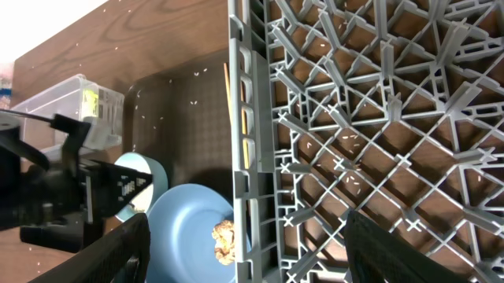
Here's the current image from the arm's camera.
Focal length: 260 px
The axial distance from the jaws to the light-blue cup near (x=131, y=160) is 0.318 m.
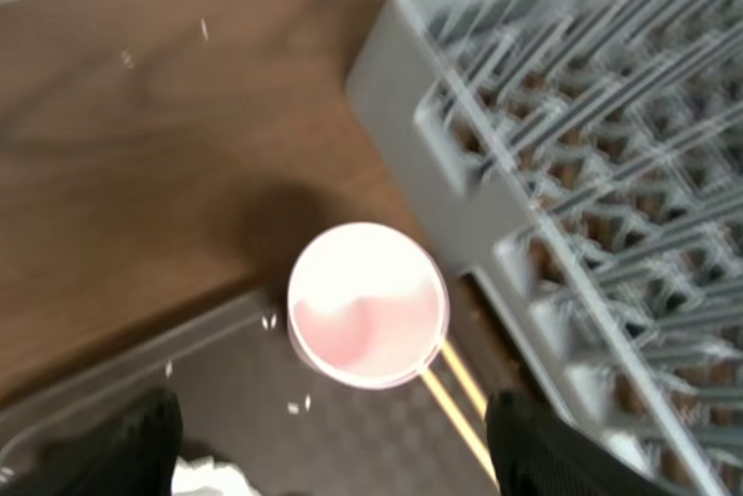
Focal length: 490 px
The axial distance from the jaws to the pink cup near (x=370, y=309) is 0.168 m.
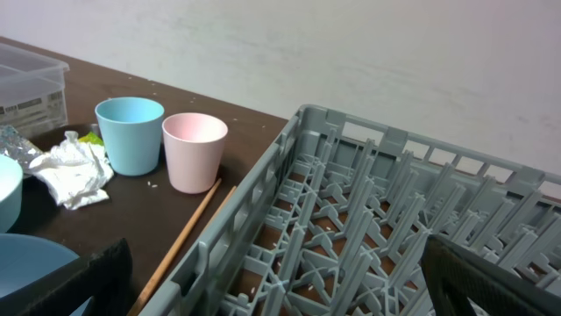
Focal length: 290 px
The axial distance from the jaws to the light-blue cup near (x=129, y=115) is 0.287 m.
